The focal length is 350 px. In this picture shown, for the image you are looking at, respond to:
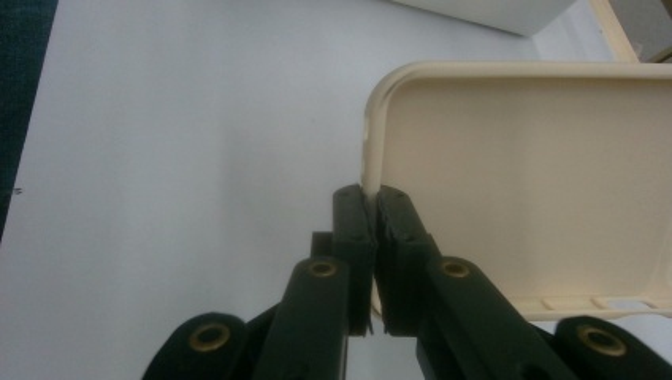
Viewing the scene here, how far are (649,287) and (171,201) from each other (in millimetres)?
230

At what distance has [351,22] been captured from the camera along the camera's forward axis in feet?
0.848

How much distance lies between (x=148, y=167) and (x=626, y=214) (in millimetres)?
222

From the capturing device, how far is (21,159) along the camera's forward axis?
15.9 cm

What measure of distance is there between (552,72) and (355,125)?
0.132 m

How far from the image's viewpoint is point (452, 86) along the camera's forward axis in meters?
0.120

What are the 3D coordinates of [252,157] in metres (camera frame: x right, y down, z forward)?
(-0.047, -0.018, 0.196)

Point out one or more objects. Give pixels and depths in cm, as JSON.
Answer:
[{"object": "case", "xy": [523, 190], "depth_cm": 13.8}]

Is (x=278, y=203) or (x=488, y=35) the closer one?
(x=278, y=203)

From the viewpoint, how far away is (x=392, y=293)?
7.8 cm

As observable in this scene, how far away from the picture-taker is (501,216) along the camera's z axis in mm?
142

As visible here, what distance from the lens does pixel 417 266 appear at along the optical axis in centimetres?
7.5

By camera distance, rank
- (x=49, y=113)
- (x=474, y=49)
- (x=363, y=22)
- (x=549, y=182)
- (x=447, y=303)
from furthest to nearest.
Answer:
(x=474, y=49), (x=363, y=22), (x=49, y=113), (x=549, y=182), (x=447, y=303)

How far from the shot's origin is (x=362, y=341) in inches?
7.01

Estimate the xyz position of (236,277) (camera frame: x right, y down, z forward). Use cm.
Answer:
(-4.9, 4.4, 17.1)

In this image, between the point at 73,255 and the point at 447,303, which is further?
the point at 73,255

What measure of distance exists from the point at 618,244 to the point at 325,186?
14.3 cm

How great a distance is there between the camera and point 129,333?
0.149m
